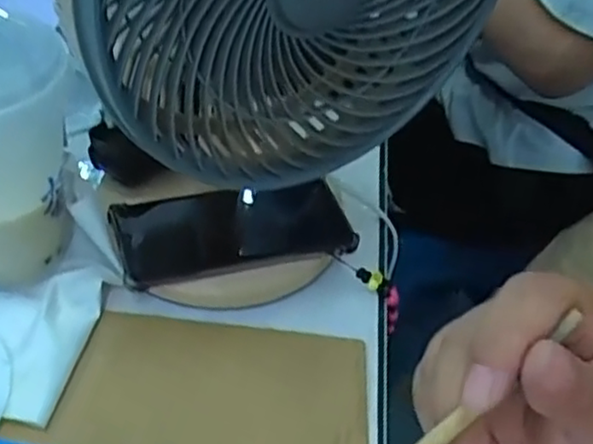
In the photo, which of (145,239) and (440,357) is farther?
(145,239)

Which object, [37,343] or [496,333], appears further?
[37,343]

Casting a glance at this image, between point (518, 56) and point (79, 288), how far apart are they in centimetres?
38.5

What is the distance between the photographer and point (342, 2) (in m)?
0.34

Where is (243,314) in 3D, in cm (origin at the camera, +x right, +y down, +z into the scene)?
(-3.6, 6.3, 47.0)

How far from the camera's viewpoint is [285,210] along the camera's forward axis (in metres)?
0.49

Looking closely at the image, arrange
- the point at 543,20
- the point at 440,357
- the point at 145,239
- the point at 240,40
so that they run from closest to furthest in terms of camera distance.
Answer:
1. the point at 440,357
2. the point at 240,40
3. the point at 543,20
4. the point at 145,239

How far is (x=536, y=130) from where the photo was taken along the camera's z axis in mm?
798

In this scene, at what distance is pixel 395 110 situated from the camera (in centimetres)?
39.4

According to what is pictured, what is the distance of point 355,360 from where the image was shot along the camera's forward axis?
0.47m

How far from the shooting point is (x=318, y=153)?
0.38m

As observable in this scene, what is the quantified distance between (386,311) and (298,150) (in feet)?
0.58

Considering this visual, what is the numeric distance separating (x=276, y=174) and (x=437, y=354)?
0.538 feet

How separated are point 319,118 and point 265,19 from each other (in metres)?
0.07

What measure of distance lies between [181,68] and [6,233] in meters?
0.22

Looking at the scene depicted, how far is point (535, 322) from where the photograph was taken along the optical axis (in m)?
0.22

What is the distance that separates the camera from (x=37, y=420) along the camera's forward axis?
15.21 inches

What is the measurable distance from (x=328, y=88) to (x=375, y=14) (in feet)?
0.14

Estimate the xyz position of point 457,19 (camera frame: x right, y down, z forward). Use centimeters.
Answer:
(8.2, -10.5, 37.9)

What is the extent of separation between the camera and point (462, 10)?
37.9 cm

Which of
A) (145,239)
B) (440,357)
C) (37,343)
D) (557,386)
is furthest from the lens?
(145,239)

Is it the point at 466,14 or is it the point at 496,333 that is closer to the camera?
the point at 496,333

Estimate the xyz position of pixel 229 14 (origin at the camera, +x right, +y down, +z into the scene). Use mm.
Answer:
(-31, -94, 315)
